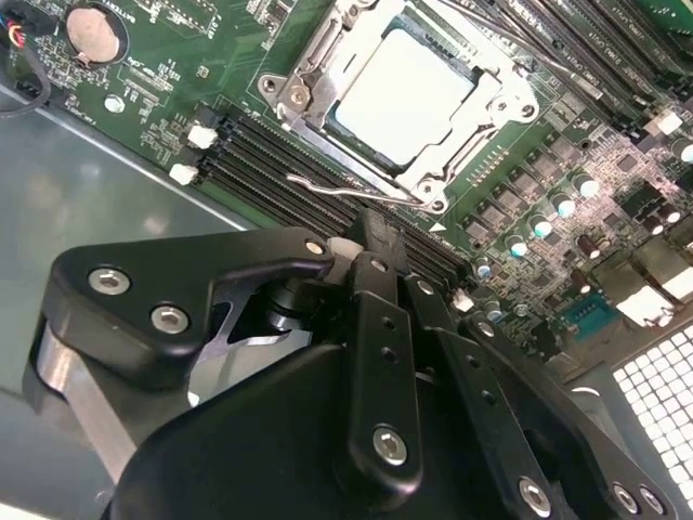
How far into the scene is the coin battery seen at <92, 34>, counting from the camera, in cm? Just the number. 16.8
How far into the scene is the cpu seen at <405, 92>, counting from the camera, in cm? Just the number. 17.2
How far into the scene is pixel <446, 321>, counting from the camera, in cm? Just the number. 11.2
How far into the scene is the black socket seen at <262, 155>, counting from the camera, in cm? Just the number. 19.4
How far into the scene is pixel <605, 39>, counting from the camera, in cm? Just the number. 16.4
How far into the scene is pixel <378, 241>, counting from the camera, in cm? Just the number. 13.8
